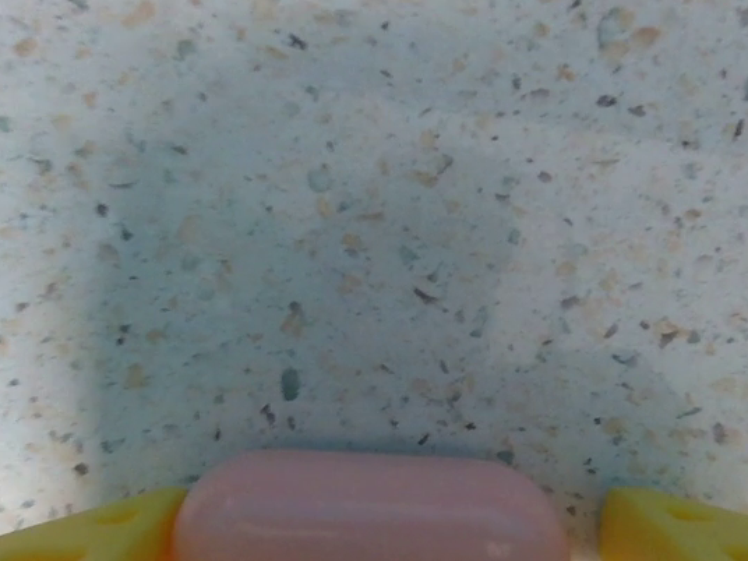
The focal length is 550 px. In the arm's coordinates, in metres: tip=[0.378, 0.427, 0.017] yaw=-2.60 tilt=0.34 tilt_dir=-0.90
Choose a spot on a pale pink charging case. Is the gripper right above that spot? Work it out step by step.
Pale pink charging case: pixel (374, 558)
Spot straight below the gripper: (398, 515)
Gap right in the image ≈ -0.002 m
Gap up in the image ≈ 0.003 m
Image right, in the arm's axes = (cos(yaw), sin(yaw)) = (cos(-2.60), sin(-2.60)) = (-0.857, -0.516)
Image up, in the arm's axes = (-sin(yaw), cos(yaw)) = (0.516, -0.857)
Move = gap right × image right + gap up × image up = -0.002 × (-0.857, -0.516) + 0.003 × (0.516, -0.857) = (0.003, -0.002) m
Target = tip + move = (0.378, 0.427) + (0.003, -0.002) = (0.381, 0.425) m
Distance to move = √(0.003² + (-0.002)²) = 0.004 m
Lined up (within 0.02 m)? 0.004 < 0.02, so yes
